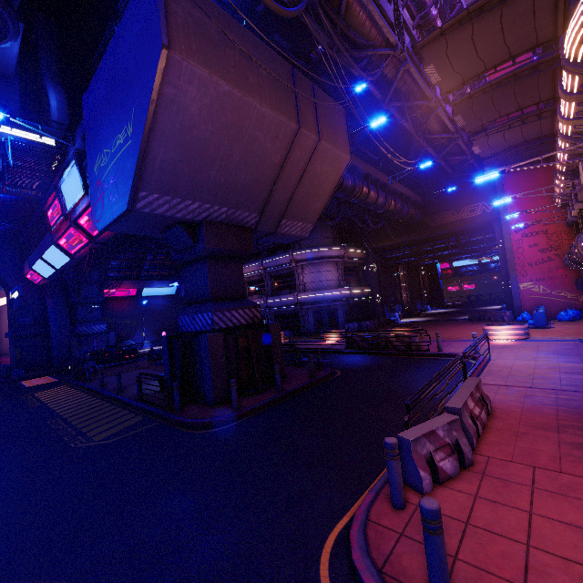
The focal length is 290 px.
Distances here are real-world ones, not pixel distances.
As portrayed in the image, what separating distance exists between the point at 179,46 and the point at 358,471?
39.2ft

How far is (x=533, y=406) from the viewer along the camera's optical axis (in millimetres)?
7891

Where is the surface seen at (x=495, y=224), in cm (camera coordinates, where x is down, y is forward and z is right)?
(-620, 2698, 1885)

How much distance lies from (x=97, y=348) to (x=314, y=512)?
33.4m

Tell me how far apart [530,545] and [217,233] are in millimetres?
12350

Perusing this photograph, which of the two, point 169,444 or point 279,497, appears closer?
point 279,497

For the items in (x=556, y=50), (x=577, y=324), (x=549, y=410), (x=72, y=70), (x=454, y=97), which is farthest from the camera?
(x=72, y=70)

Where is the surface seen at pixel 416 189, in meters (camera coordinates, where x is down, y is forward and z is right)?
(-11.09, 31.53, 13.55)

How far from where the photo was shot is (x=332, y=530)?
15.3 ft

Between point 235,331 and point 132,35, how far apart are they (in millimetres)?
10635

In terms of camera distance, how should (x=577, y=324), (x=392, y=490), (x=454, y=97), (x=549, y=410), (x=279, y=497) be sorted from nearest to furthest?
(x=392, y=490), (x=279, y=497), (x=549, y=410), (x=577, y=324), (x=454, y=97)

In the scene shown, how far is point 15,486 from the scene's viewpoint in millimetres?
7145

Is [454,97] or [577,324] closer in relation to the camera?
[577,324]

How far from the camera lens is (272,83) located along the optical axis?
37.1ft

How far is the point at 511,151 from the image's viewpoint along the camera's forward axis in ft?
69.1

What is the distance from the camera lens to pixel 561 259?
22547 millimetres

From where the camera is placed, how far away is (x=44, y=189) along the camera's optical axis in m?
20.5

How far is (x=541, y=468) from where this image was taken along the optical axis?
5.30 m

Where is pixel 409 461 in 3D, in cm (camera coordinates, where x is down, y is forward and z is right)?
(300, 515, 208)

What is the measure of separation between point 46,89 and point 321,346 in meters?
48.2

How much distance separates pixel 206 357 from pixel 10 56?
49014 mm

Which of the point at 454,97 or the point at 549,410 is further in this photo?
the point at 454,97

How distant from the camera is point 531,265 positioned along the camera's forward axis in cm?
2373
